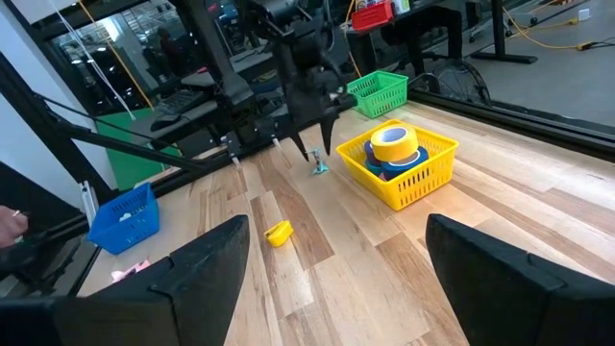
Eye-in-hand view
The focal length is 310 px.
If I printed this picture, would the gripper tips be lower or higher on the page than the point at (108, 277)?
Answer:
Higher.
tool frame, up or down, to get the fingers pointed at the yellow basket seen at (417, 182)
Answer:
down
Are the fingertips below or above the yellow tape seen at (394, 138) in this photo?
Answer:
Below.
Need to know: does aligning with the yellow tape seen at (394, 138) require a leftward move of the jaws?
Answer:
No.
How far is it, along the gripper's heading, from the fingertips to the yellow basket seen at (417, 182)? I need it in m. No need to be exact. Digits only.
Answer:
0.26
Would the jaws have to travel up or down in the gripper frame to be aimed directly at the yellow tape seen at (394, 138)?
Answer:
down
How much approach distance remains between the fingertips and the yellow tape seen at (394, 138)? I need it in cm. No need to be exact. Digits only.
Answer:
32
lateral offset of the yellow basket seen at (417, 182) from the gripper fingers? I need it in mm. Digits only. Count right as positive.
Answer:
119
